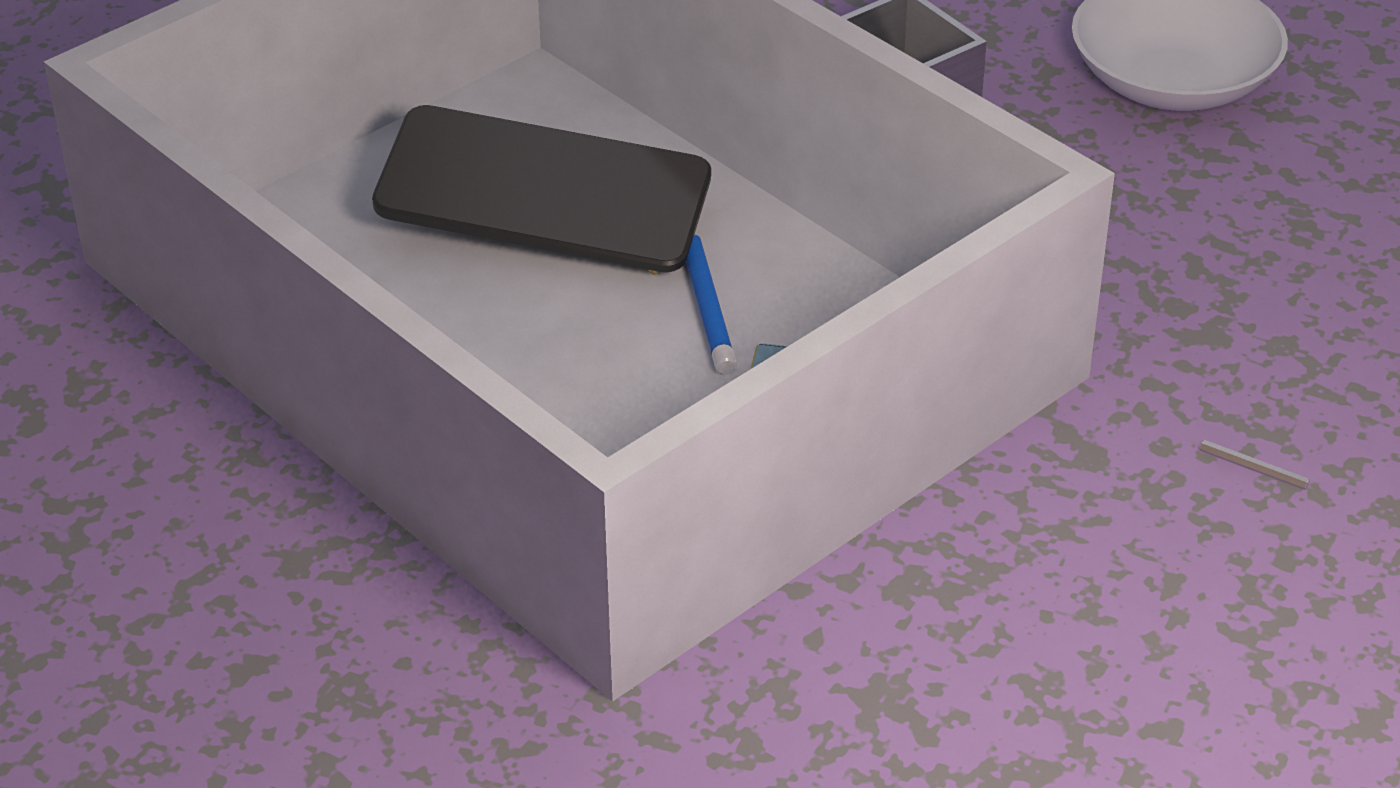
Distance of the phone @ (x=543, y=188) from the lens in m? Tell me briefly.

Somewhere near 1.31 m.

Distance of the spot at pixel (x=950, y=318) from the lens in m? Tell me briefly.

Somewhere near 1.12 m.

Distance of the pen @ (x=710, y=309) from the lens in m? Tell me briefly.

Somewhere near 1.26 m.

Distance of the bowl @ (x=1180, y=49) from the lens in m? Tell me briefly.

Somewhere near 1.44 m.

Distance of the spot at pixel (x=302, y=691) from the lens in m? Tell me briefly.

Somewhere near 1.09 m.

Distance of the spot at pixel (x=648, y=147) from the lens in m? Tell me briefly.

Somewhere near 1.33 m.

